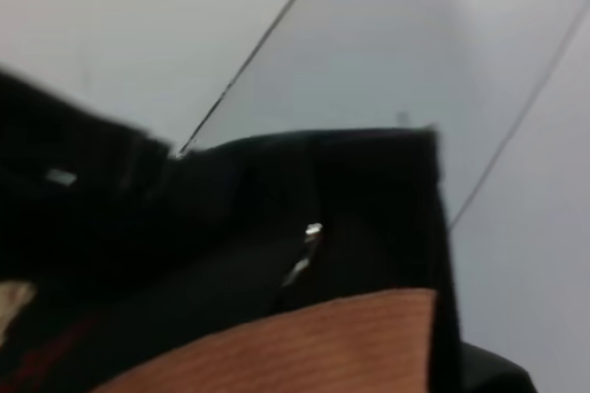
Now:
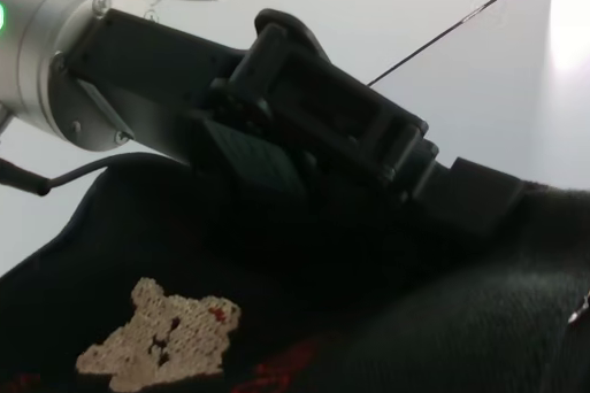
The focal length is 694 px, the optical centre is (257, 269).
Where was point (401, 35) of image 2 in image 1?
out of view
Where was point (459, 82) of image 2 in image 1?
out of view
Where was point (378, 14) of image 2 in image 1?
out of view
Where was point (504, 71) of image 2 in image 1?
out of view
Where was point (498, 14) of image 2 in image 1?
out of view
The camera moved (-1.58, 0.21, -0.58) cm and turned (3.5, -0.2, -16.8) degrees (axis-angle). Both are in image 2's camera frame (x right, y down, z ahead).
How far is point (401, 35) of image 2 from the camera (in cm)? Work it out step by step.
Same point in image 1: out of view, so can't triangulate
Estimated depth ≈ 80.0 cm
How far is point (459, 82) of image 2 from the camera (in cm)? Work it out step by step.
Same point in image 1: out of view, so can't triangulate
Estimated depth ≈ 77.7 cm
